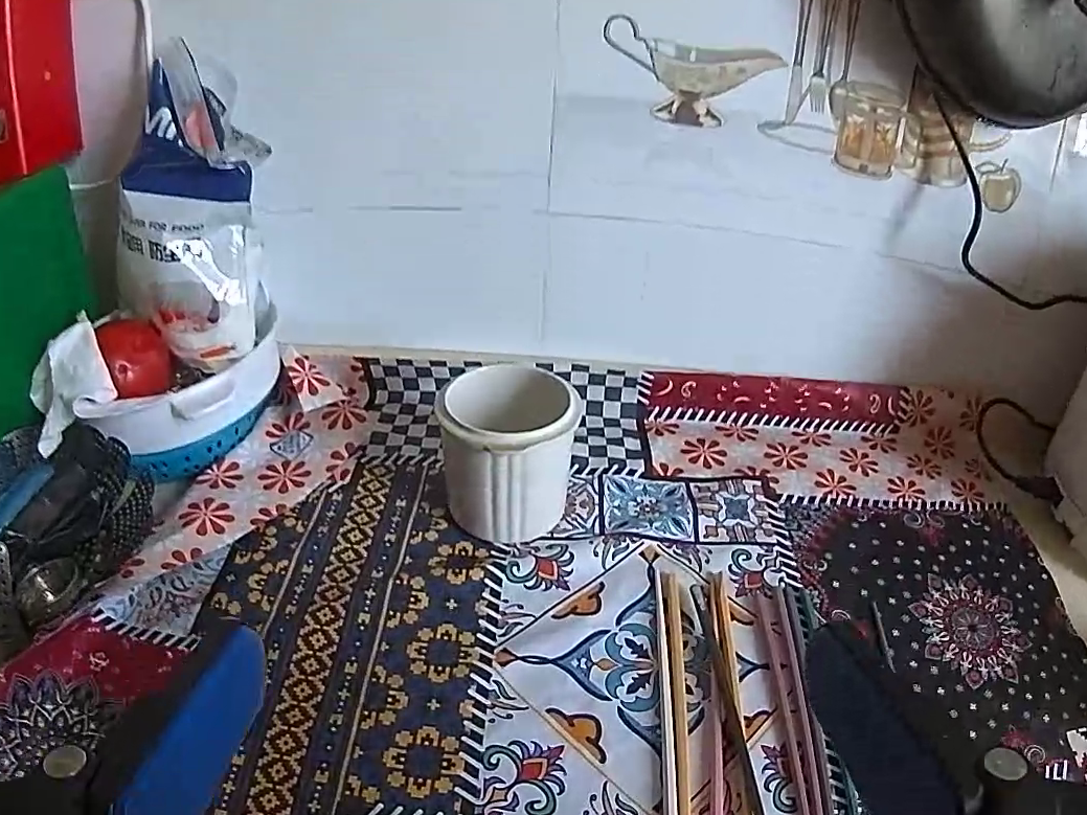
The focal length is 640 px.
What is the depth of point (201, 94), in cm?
32.8
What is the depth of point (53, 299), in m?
0.424
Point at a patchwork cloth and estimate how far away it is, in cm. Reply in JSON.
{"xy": [366, 628], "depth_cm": 37.6}
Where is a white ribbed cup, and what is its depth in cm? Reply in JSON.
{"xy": [507, 450], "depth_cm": 38.1}
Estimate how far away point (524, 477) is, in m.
0.399
